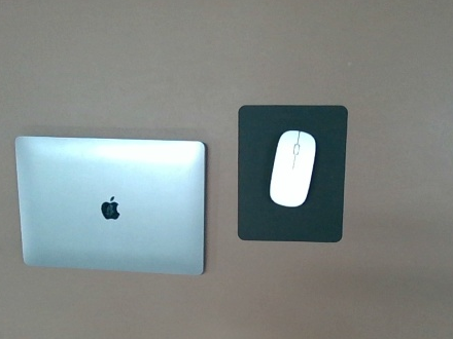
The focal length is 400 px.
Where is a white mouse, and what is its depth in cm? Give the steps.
Position in the image: (295, 150)
Edge pixels: (285, 205), (300, 131)
Apparent size = sqrt((300 - 285)**2 + (205 - 131)**2) = 76 px
True size ~ 11.1 cm
Depth = focal length * true size / apparent size = 400 * 11.1 / 76 = 58.4 cm
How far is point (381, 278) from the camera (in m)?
0.638
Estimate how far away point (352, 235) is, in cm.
62.8
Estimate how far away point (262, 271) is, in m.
0.647
